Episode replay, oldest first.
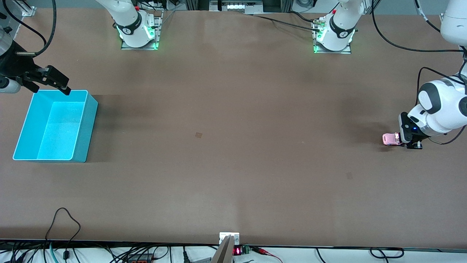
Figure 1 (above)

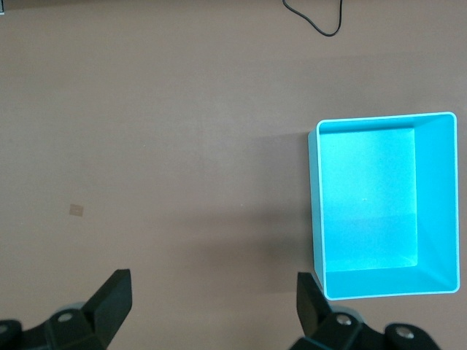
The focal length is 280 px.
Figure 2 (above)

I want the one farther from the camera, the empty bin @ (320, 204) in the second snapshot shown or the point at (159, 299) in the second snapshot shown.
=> the point at (159, 299) in the second snapshot shown
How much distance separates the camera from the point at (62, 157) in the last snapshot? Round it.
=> 60 centimeters
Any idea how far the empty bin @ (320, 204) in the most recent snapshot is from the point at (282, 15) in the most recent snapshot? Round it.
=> 39 centimeters
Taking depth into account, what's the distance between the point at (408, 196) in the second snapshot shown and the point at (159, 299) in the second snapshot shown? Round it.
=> 57 centimeters
